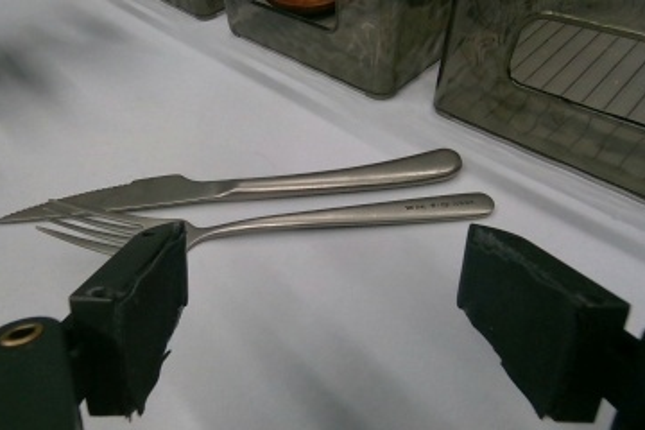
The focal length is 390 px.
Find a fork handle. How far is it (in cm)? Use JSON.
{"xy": [457, 206], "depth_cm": 16.7}
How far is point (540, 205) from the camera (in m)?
0.166
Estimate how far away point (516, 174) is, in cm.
17.8
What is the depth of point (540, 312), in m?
0.072
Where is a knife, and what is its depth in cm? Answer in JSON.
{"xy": [160, 192], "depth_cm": 19.3}
